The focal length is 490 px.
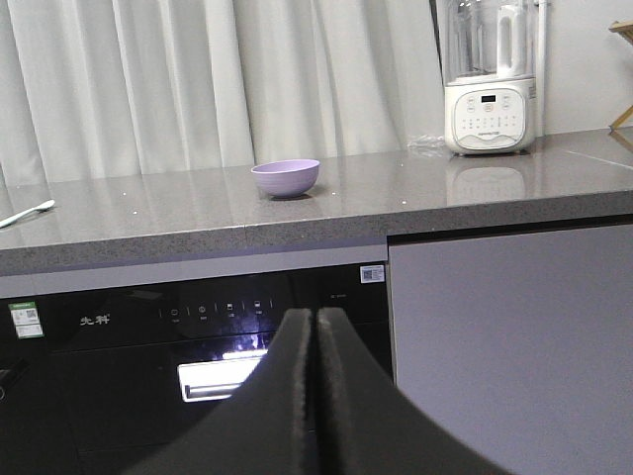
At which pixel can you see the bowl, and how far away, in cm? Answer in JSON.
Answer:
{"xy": [285, 177], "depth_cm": 91.8}

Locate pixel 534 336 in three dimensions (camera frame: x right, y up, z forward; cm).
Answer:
(37.3, -19.2, 84.6)

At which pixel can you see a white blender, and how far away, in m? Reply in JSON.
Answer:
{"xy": [490, 89], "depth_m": 1.109}

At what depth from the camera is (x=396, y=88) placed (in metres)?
1.356

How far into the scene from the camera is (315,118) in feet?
4.488

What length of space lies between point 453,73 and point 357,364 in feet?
4.386

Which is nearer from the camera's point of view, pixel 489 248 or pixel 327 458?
pixel 327 458

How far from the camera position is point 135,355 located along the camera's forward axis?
85.8cm

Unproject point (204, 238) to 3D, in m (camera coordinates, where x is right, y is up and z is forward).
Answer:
(-0.176, -0.023, 0.782)

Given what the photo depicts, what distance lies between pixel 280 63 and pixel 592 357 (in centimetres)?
99.7

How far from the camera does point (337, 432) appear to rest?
0.226 ft

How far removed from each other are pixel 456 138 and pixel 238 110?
58.3cm

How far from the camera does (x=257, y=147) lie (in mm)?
1399

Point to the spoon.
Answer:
[27,212]

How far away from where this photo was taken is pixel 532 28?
1211mm

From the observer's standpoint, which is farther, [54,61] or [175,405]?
[54,61]

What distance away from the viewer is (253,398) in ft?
0.251

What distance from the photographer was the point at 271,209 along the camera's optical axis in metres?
0.873

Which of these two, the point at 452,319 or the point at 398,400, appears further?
the point at 452,319

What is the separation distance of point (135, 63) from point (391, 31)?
0.685 metres
